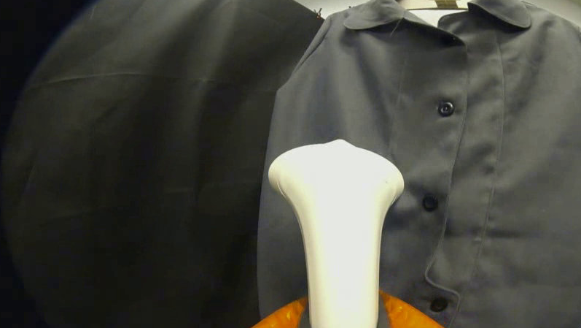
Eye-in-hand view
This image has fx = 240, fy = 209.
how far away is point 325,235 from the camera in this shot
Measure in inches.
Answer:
Estimated at 4.7 in.
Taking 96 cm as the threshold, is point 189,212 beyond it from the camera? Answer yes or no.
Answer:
No
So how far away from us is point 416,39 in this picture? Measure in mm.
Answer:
Roughly 207 mm.
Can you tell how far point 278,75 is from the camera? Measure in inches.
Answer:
The depth is 38.5 in.
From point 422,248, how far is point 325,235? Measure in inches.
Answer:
It's about 4.2 in.
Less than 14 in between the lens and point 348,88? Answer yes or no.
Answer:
Yes
